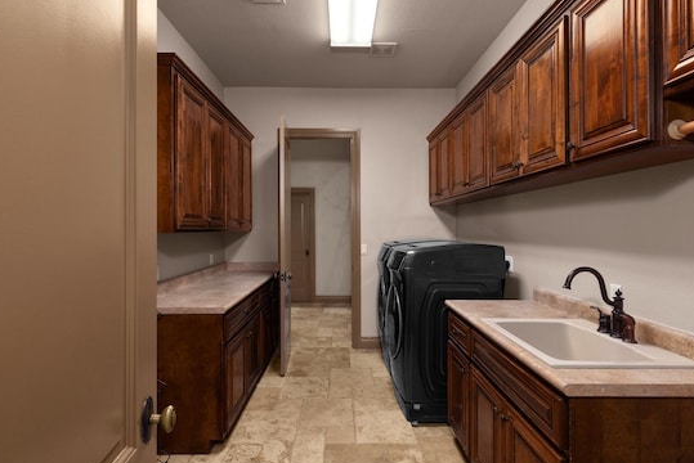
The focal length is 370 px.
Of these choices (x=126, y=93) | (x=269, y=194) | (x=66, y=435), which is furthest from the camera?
(x=269, y=194)

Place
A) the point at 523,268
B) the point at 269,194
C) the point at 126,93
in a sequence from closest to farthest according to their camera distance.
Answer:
the point at 126,93 < the point at 523,268 < the point at 269,194

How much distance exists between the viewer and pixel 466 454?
2.08 m

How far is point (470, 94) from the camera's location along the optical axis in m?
2.68

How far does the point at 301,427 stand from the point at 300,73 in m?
3.15

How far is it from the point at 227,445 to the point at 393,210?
8.84 ft

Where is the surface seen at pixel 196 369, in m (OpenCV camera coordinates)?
(-0.90, 0.82, 2.27)

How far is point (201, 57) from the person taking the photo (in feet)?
11.1

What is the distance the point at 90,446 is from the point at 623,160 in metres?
1.77

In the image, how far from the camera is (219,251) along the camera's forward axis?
3.98 meters

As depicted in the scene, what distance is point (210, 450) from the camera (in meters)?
2.35

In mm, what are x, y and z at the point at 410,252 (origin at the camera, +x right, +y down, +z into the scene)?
(453, 149, 2675)

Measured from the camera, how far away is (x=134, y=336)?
2.53 feet

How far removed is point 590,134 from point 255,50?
9.19ft

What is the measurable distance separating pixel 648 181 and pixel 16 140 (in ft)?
6.67

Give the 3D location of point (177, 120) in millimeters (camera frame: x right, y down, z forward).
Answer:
(-1048, -691, 2308)

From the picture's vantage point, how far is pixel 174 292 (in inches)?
108

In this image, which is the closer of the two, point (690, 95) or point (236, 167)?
point (690, 95)

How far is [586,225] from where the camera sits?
6.51 feet

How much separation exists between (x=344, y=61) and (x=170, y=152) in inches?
75.5

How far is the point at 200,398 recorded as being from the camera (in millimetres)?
2292

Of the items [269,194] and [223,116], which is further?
[269,194]

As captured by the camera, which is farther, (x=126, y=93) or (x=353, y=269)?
(x=353, y=269)
